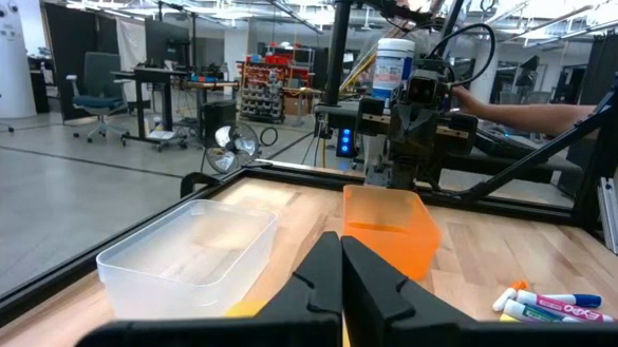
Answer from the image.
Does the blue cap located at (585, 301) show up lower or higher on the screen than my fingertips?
Lower.
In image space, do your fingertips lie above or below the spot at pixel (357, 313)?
Above.
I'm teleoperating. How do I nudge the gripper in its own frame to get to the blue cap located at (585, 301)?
30.3 centimeters right / 19.7 centimeters down / 22.6 centimeters forward.
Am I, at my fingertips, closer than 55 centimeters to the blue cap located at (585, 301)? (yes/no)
Yes.
